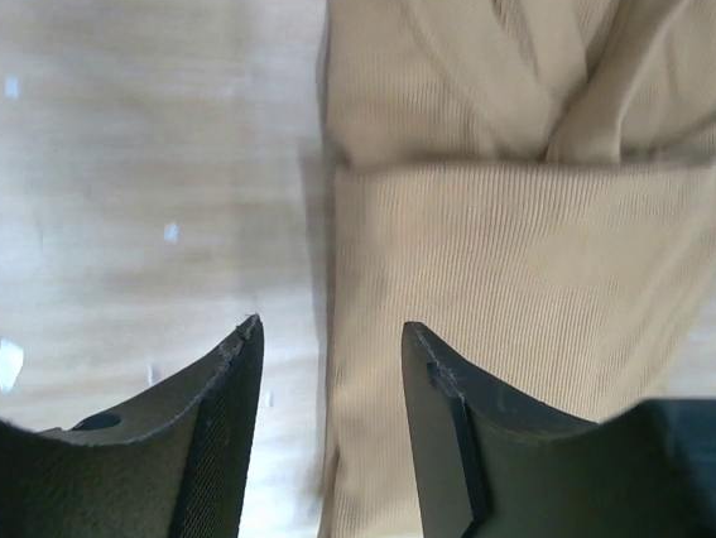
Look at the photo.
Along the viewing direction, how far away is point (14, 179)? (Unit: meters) Roughly 0.146 metres from the viewpoint.
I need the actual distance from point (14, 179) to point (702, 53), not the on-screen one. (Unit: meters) About 0.258 metres apart.
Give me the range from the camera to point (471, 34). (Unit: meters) Close to 0.172 metres.
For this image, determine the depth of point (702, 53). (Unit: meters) Its depth is about 0.203 metres.
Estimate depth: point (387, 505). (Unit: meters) The depth is 0.236 metres.
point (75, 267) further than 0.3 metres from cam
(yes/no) No
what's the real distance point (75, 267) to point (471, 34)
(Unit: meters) 0.155 metres
